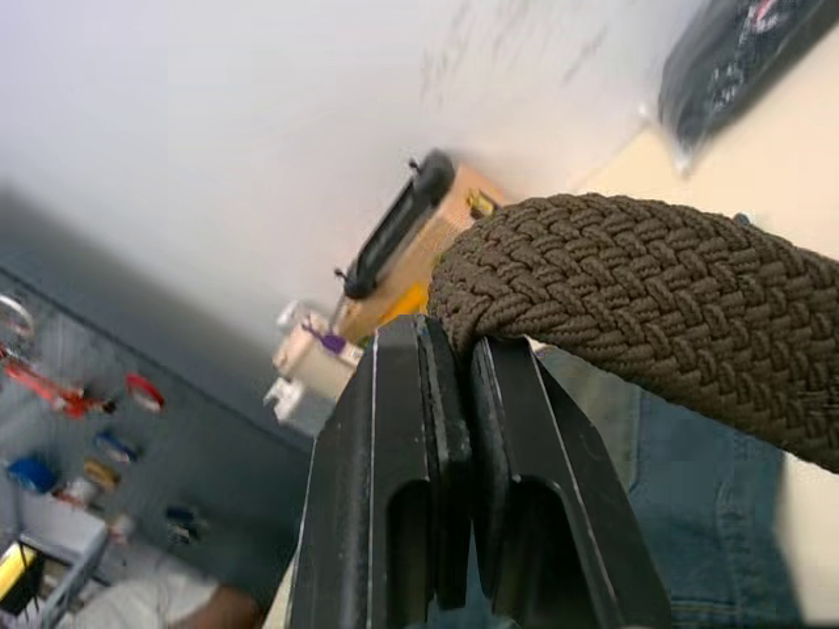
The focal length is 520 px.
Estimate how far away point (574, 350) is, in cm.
7.7
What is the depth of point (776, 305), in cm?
7.8
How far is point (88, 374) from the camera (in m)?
1.054
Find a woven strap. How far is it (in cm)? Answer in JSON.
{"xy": [695, 304], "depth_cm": 7.7}
